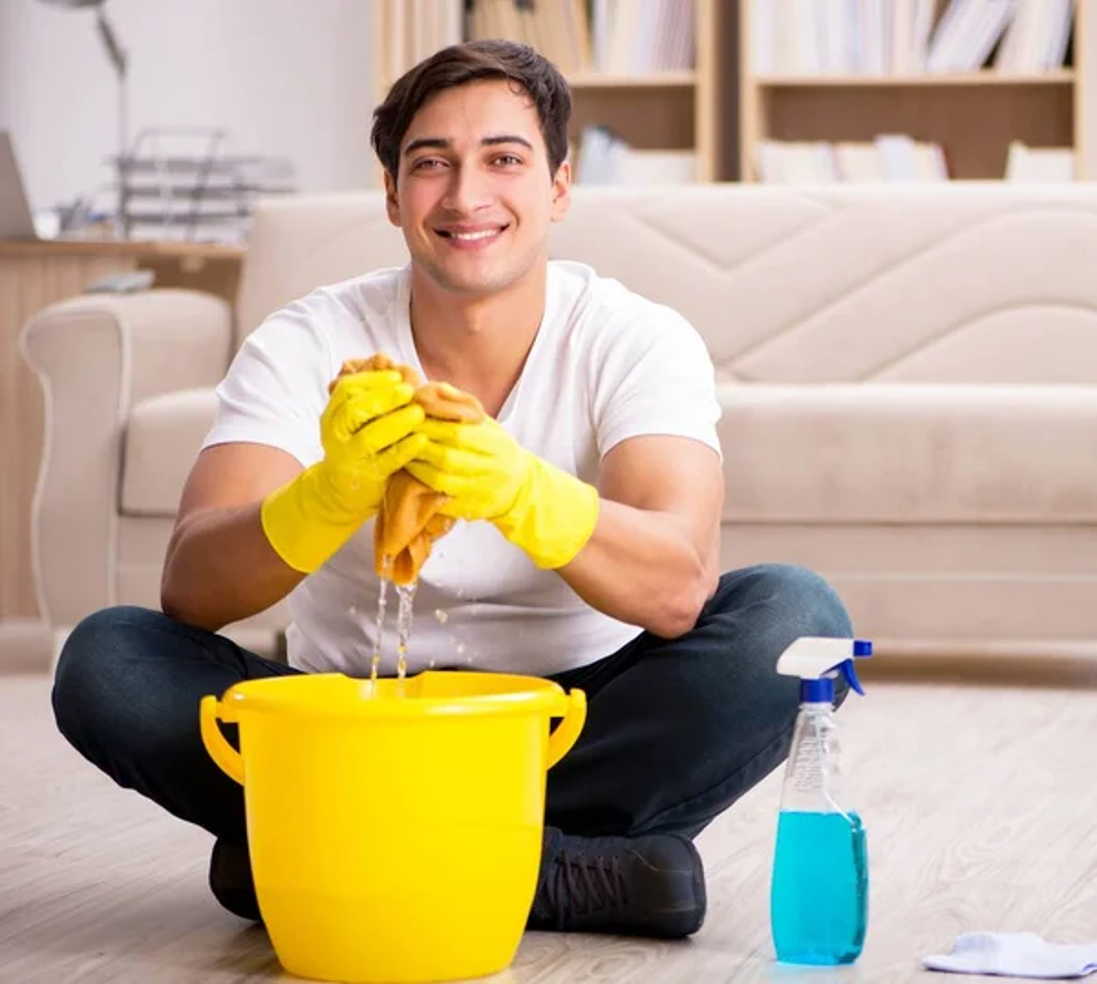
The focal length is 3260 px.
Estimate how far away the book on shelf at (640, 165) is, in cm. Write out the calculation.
Edges: (576, 156), (695, 156)
Actual size ≈ 26.2 cm
Size in the image = 695 − 576 = 119 px
Distance = focal length × actual size / size in the image = 3260 × 26.2 / 119 = 717.7 cm
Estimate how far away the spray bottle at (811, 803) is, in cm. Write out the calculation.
Edges: (821, 638), (817, 967)
Actual size ≈ 22.9 cm
Size in the image = √((821 − 817)² + (967 − 638)²) = 329 px
Distance = focal length × actual size / size in the image = 3260 × 22.9 / 329 = 226.9 cm
